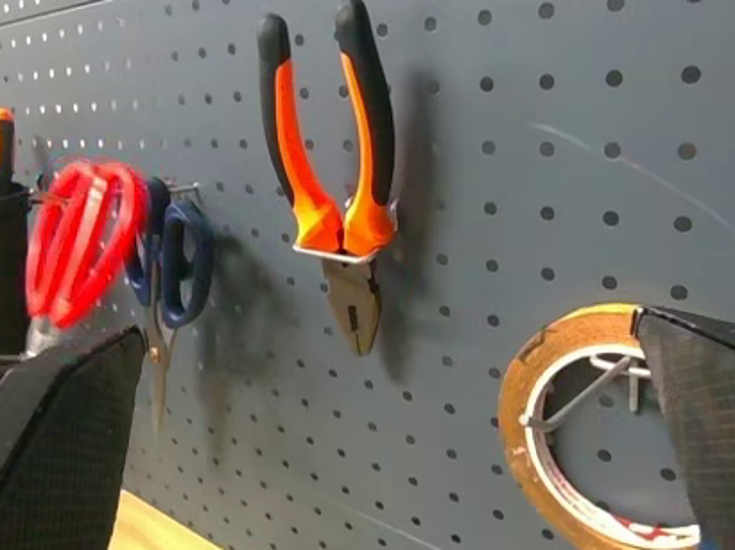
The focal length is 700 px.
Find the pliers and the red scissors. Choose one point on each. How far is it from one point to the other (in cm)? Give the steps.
Pliers: at (345, 242), depth ≈ 28.0 cm
Red scissors: at (70, 273), depth ≈ 36.2 cm
Gap across the image ≈ 14.1 cm
Depth gap = 36.2 − 28.0 = 8.2 cm
Straight-line distance = √(gap across the image² + depth gap²) = √(14.1² + 8.2²) = 16.3 cm
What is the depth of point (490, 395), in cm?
30.5
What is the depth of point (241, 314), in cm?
40.9
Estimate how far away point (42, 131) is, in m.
0.518
